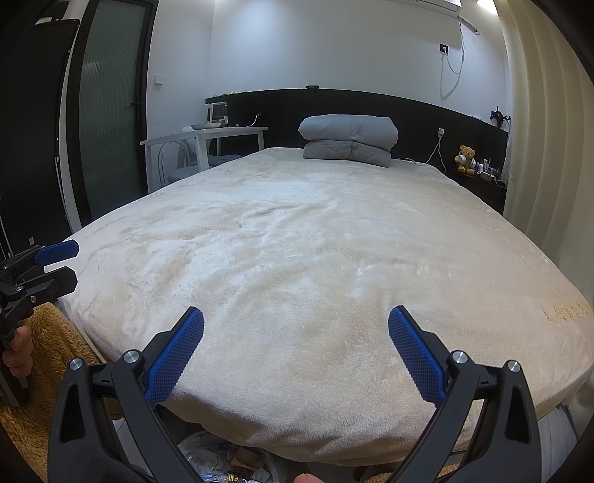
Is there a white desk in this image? Yes
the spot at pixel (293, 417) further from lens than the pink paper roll No pink paper roll visible
